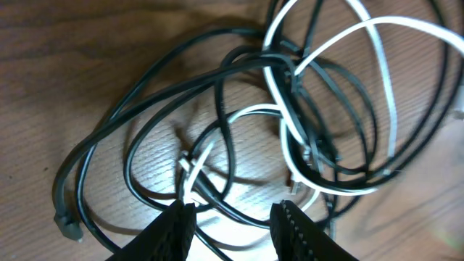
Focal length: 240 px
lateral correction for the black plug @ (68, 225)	left
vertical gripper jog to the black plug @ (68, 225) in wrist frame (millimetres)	down 47
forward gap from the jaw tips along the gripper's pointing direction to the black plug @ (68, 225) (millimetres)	35
